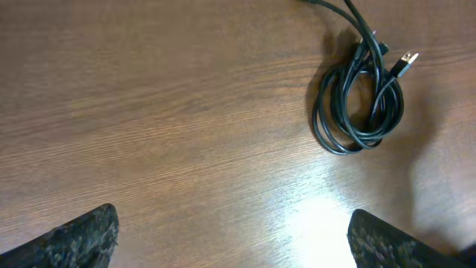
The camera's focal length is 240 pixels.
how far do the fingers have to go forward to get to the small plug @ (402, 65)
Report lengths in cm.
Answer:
23.6 centimeters
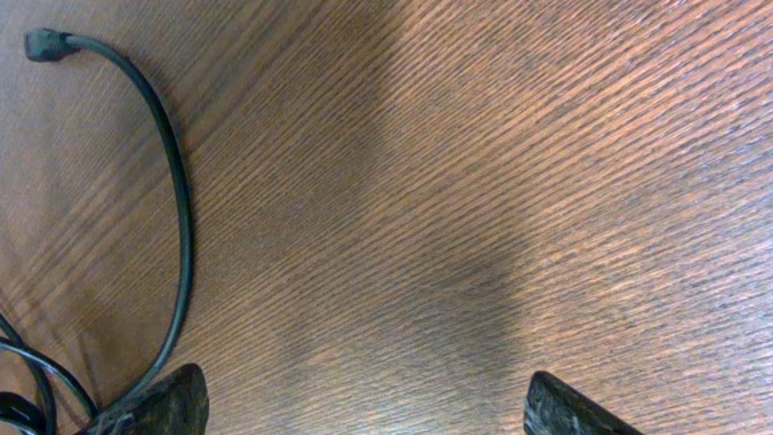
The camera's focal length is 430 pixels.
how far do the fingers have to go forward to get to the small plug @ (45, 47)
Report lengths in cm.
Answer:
17.7 centimeters
